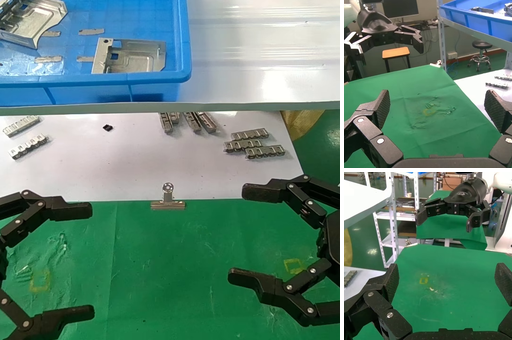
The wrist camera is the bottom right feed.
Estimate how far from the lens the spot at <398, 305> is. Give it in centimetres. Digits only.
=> 48.7
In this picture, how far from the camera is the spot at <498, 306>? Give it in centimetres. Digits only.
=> 48.6
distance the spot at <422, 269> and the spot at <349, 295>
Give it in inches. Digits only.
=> 13.4
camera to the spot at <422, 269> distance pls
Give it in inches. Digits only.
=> 25.6
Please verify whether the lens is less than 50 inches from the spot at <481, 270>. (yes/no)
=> Yes
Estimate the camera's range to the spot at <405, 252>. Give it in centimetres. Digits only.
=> 75.6
